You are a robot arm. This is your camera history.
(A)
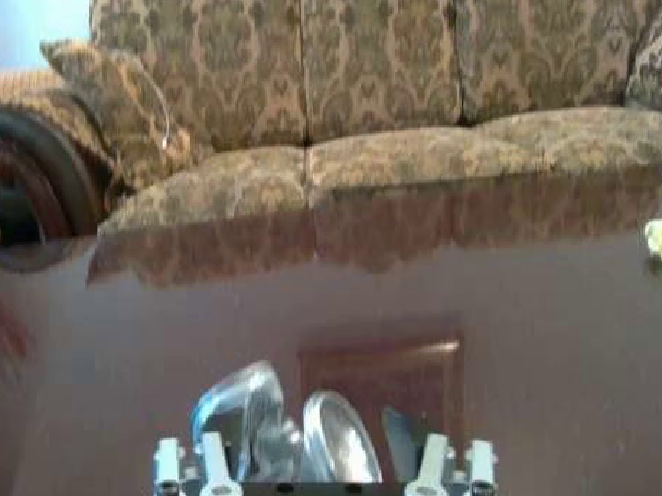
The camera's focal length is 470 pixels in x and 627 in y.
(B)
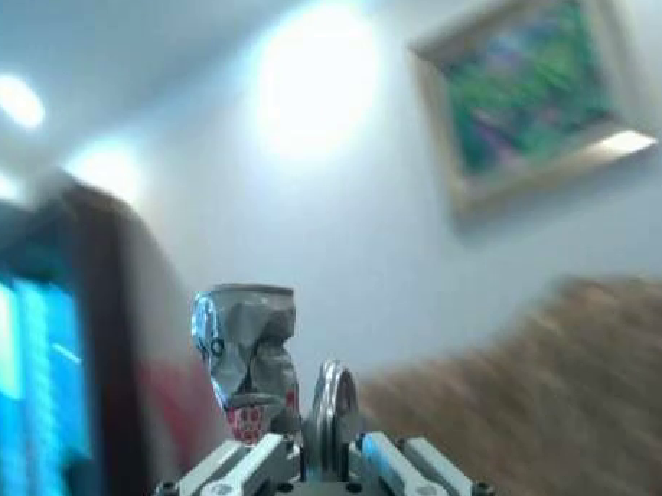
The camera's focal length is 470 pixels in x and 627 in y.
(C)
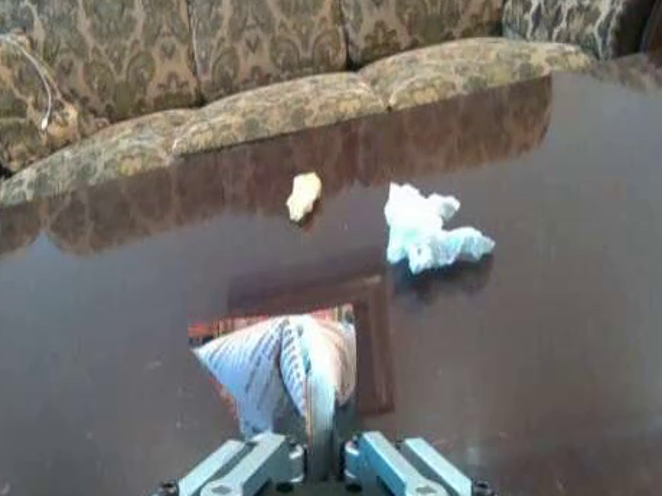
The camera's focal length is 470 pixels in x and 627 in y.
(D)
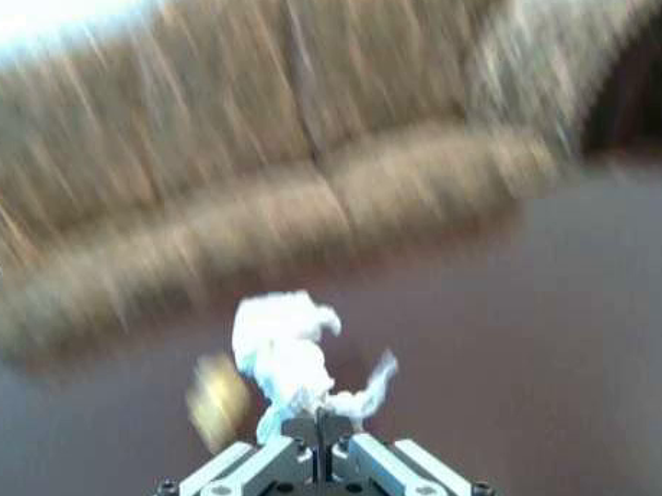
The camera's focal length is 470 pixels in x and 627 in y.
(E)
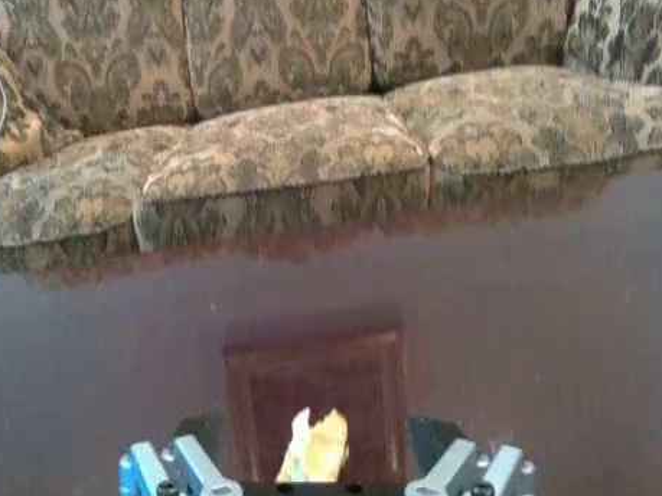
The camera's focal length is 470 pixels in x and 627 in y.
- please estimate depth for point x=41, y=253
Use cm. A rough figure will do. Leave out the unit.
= 82
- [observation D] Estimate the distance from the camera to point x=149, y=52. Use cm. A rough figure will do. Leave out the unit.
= 153
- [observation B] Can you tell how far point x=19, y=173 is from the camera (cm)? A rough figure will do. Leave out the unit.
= 275
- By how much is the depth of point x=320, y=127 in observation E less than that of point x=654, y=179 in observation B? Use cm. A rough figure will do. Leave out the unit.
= 97
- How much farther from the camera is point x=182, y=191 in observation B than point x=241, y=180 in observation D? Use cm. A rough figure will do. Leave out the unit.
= 113
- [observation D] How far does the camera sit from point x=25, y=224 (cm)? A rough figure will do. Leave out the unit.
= 142
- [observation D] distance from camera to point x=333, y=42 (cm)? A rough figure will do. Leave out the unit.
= 156
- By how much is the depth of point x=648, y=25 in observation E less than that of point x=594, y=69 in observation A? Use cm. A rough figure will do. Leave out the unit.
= 54
